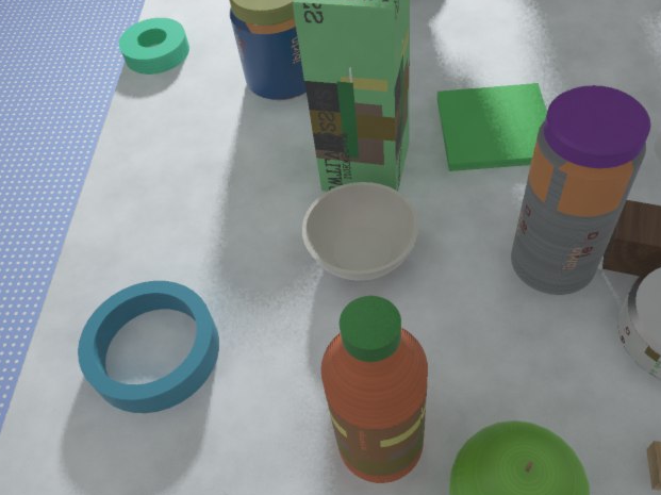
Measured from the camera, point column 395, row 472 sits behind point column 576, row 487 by 2.4 in.
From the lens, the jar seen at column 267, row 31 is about 23.3 in away.
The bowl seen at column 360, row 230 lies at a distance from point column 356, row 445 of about 8.4 in.
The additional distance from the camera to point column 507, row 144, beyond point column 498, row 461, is 8.9 in.
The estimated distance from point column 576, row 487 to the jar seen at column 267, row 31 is 17.4 in.
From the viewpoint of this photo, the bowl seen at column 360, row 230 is 21.6 in away.
